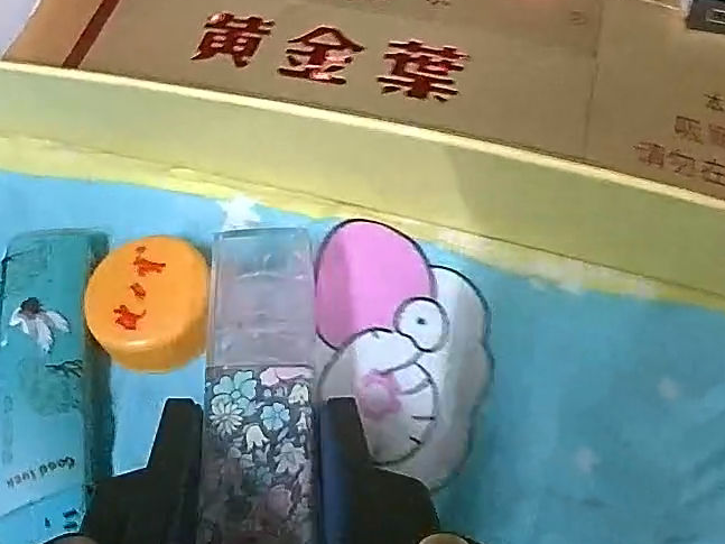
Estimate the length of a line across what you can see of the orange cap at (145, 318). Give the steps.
Real size ≈ 3.0 cm
Edges: (145, 237), (145, 371)
Size in the image = 371 − 237 = 134 px
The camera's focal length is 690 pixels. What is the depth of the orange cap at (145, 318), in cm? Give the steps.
Distance from the camera = focal length × real size / size in the image = 690 × 3.0 / 134 = 15.4 cm
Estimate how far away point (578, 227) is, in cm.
12.9
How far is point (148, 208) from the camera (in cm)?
16.9
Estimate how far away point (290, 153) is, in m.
0.146
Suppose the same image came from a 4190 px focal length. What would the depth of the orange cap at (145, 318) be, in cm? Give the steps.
Distance from the camera = focal length × real size / size in the image = 4190 × 3.0 / 134 = 93.8 cm
